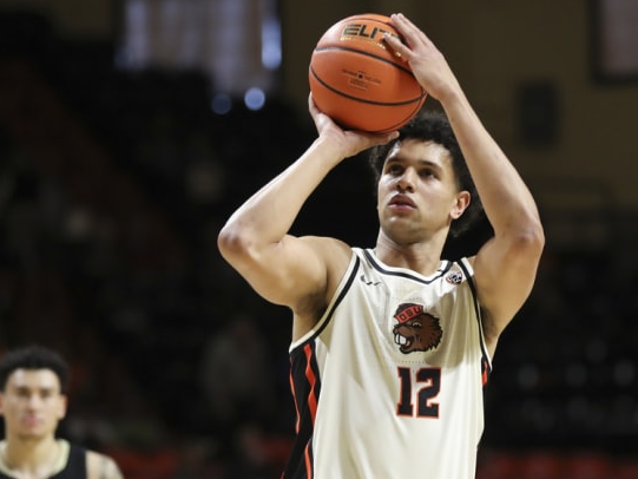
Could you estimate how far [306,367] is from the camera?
6.38m

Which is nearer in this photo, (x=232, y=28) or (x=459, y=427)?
(x=459, y=427)

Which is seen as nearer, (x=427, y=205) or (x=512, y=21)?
(x=427, y=205)

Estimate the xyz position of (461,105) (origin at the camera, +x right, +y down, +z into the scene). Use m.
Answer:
(0.34, -0.32, 6.28)

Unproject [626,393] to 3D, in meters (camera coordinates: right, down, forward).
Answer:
(2.41, 1.20, 20.50)

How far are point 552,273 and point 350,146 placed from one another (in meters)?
17.3

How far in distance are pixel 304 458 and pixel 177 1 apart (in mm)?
23176

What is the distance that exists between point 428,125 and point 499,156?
0.57m

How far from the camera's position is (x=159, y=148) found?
25310 millimetres

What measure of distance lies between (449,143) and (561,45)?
19.7 meters

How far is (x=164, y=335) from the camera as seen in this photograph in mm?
22472

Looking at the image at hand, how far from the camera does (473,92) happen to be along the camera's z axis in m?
26.6

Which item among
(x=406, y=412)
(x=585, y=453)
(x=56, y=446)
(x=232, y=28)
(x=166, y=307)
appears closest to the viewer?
(x=406, y=412)

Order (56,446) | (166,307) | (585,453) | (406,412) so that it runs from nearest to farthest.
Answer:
1. (406,412)
2. (56,446)
3. (585,453)
4. (166,307)

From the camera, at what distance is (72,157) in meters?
25.3

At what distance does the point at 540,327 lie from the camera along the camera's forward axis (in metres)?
21.5

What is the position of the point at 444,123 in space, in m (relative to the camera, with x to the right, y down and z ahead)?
(0.33, -0.30, 6.86)

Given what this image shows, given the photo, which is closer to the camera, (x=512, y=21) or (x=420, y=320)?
(x=420, y=320)

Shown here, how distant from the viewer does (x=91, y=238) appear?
2414 centimetres

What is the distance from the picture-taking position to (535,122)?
26.2 m

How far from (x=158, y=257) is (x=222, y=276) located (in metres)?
1.78

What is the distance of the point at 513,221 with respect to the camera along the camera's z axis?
621cm

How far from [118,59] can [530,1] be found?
187 inches
